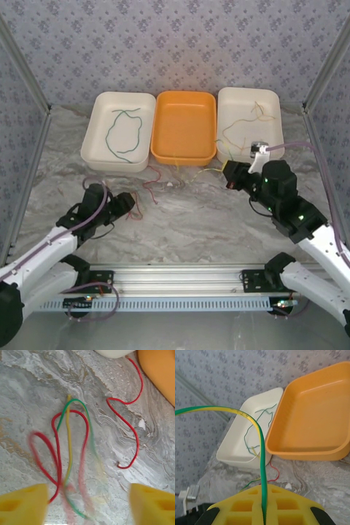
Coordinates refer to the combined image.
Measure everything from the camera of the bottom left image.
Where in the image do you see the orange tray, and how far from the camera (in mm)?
(164, 379), 237 mm

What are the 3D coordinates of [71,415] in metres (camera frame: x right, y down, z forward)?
(-0.018, -0.025, 0.164)

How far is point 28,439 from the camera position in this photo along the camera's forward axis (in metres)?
0.135

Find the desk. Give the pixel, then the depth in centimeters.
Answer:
[11, 404], 12.7 centimeters

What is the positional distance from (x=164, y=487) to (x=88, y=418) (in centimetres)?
22.8

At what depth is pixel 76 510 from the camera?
16.4 cm

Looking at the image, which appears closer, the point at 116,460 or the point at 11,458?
the point at 11,458

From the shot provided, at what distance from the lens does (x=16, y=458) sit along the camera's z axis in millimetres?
128

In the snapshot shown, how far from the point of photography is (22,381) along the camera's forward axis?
0.438 feet

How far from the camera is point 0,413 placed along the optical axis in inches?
4.79

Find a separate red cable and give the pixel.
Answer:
(127, 423)

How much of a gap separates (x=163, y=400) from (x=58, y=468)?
26.2 cm

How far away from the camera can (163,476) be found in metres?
0.288

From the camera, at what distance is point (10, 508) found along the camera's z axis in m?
0.072

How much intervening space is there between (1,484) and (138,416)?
0.703 ft

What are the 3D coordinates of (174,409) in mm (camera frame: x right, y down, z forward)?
(198, -63, 327)

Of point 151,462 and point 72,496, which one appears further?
point 151,462

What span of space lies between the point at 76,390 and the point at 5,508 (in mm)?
137

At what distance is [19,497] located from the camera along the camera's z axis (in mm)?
71

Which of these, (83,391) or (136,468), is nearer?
(83,391)
